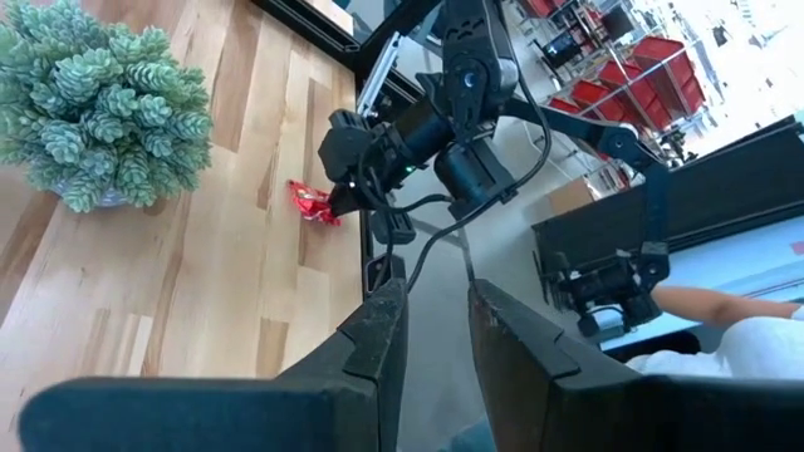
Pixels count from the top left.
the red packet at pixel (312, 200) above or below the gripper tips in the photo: above
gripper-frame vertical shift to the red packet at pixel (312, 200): down by 87 millimetres
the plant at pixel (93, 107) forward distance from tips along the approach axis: 176 millimetres
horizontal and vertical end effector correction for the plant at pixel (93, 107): left by 213 millimetres and up by 41 millimetres
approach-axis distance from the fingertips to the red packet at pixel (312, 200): 403 millimetres
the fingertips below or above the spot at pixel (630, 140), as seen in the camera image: below
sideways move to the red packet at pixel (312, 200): left by 129 millimetres
